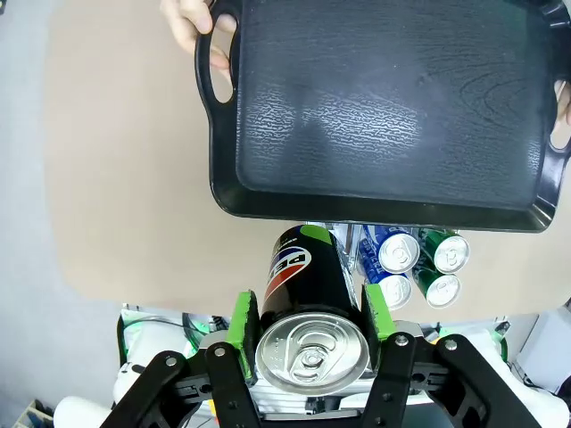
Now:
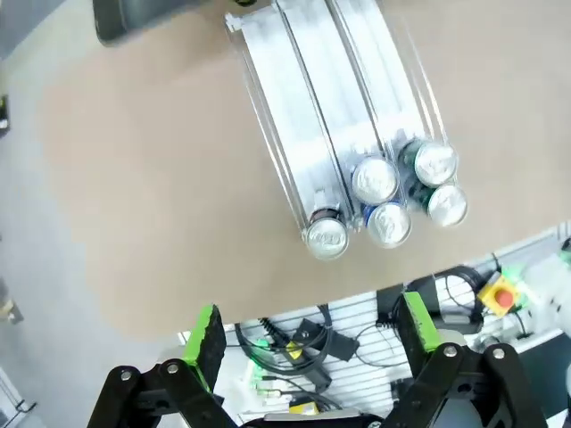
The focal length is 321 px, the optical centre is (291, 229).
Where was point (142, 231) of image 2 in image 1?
[130, 194]
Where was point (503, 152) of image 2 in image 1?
[490, 247]
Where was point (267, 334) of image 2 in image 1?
[211, 322]
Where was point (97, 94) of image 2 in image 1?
[135, 30]
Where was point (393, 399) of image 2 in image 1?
[306, 410]
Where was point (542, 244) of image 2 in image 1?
[481, 324]
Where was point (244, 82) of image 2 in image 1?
hidden
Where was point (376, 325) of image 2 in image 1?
hidden
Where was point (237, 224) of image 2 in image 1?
[236, 225]
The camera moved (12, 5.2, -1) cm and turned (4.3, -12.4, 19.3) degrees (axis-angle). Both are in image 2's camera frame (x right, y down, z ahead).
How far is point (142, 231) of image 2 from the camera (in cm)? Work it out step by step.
In image 1: (130, 194)
Lens distortion: too large to triangulate
Depth ≈ 56.1 cm
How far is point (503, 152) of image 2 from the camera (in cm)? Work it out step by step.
In image 1: (490, 247)
Lens distortion: too large to triangulate
Depth ≈ 44.2 cm
